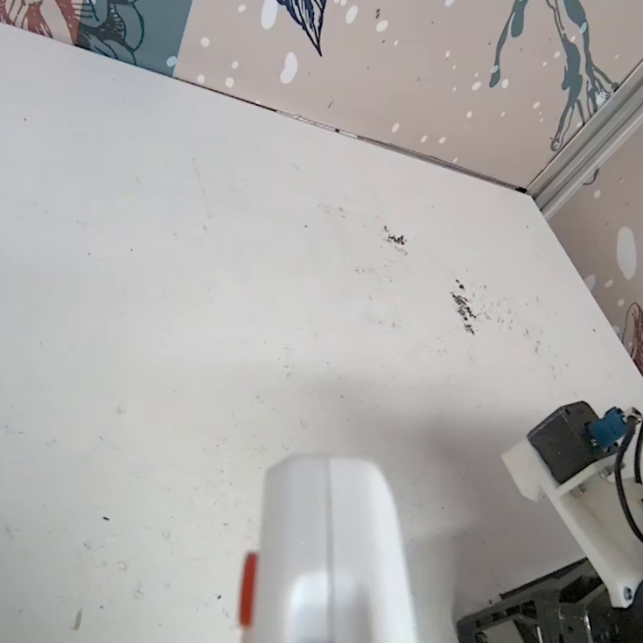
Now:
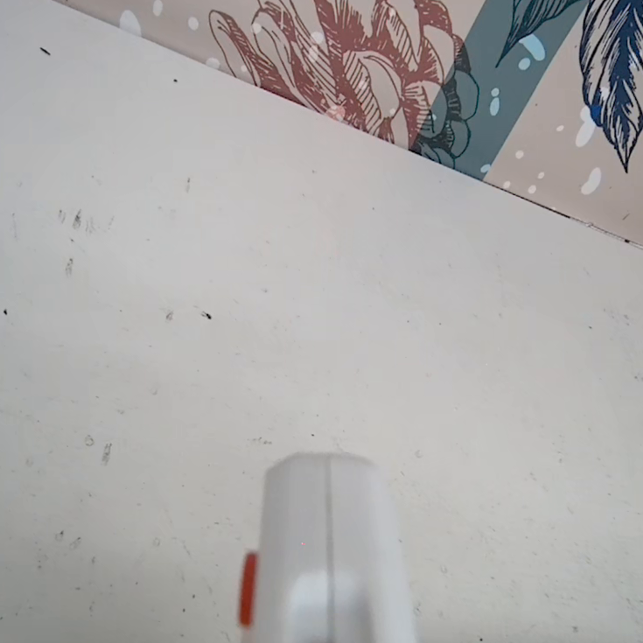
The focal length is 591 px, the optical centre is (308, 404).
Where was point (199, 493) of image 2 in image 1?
out of view
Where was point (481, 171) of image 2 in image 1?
[167, 65]
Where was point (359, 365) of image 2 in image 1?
[26, 319]
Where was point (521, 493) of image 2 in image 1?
[248, 422]
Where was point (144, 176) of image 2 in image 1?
out of view
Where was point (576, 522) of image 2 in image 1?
[311, 435]
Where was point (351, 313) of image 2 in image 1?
[7, 256]
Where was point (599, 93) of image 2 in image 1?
out of view
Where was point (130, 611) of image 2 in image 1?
out of view
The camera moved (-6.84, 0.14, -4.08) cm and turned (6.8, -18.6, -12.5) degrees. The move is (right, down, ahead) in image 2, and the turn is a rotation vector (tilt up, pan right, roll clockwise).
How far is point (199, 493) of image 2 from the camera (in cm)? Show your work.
Match in image 1: out of view, so can't triangulate
Depth by eye ≈ 30.9 cm
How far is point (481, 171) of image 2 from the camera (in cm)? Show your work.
Match in image 1: (167, 65)
Lens distortion: small, but non-square pixels can throw off triangulation
Depth by eye ≈ 62.3 cm
